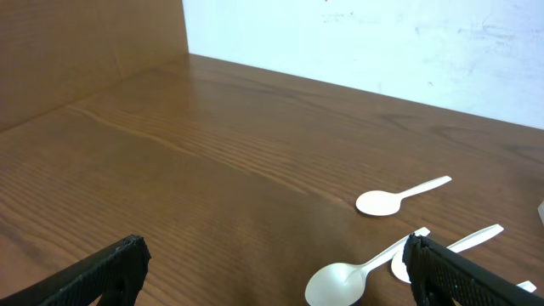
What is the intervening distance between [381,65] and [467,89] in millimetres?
162

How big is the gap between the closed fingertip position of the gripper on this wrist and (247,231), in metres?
0.200

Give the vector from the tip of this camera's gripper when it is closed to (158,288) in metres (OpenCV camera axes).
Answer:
(-0.099, 0.083, 0.141)

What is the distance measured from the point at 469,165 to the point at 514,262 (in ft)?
0.527

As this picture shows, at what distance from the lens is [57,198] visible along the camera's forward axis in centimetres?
31.0

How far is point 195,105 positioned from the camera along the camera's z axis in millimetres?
499

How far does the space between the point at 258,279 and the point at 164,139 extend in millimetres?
259

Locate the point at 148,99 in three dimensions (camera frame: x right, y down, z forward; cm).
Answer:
(-23.4, -10.1, 51.1)

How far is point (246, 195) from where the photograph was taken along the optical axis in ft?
1.084

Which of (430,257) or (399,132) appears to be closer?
(430,257)

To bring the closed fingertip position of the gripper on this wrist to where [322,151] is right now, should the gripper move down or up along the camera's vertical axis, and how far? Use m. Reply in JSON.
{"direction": "up", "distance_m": 0.036}

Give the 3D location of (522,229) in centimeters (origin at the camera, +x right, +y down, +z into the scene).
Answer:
(28.1, 8.5, 30.9)

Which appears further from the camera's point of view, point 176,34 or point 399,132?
point 176,34

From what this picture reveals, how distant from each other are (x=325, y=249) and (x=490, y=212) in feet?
0.704

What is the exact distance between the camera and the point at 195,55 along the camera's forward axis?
71.4cm

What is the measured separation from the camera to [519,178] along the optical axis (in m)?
0.380

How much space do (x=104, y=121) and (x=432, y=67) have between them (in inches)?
23.16

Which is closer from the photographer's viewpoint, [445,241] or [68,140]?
[445,241]

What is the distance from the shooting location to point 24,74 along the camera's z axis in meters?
0.416

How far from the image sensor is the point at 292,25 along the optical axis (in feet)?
1.918

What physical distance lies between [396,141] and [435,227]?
0.553 feet

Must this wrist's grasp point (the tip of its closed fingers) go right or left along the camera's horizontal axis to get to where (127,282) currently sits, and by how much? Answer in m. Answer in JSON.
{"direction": "left", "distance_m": 0.044}

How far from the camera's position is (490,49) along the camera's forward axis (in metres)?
0.468

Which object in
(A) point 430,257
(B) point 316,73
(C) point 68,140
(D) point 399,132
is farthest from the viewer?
(B) point 316,73

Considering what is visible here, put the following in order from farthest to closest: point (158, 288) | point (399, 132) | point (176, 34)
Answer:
point (176, 34), point (399, 132), point (158, 288)

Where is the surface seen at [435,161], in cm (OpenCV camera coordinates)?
(23.6, 1.2, 40.0)

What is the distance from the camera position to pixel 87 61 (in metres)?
0.498
